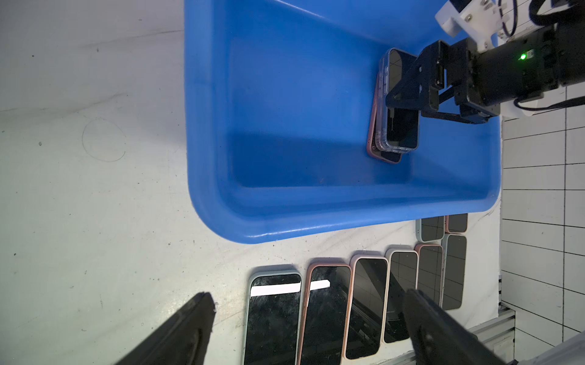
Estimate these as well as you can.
Looking at pixel [164, 60] and pixel [496, 260], the camera sits closer to pixel [164, 60].
Looking at pixel [395, 215] and pixel [204, 191], the one further back is pixel [395, 215].
The distance from pixel [204, 191] to pixel [522, 260] is 79.3 cm.
The distance between the lens and pixel [73, 343] is 19.7 cm.
Between pixel [296, 232] and pixel [522, 260], the one that lies farther from the camera is pixel [522, 260].
